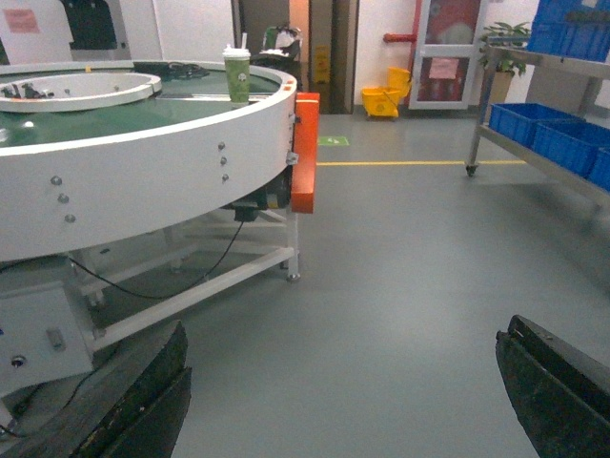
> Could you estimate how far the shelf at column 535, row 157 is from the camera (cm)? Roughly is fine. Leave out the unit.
219
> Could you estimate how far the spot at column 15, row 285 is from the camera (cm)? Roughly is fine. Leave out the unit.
96
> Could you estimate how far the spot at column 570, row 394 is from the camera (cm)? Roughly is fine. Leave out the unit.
8
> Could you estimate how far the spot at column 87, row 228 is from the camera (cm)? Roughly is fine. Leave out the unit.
87
